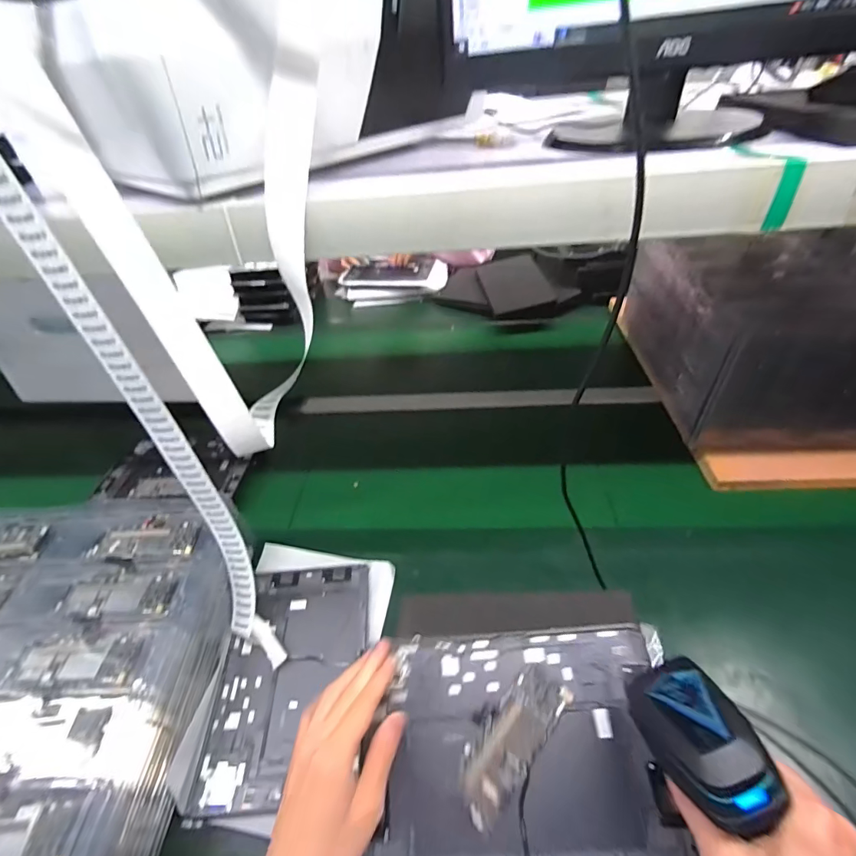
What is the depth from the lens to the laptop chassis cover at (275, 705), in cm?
51.1
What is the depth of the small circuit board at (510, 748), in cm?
37.2
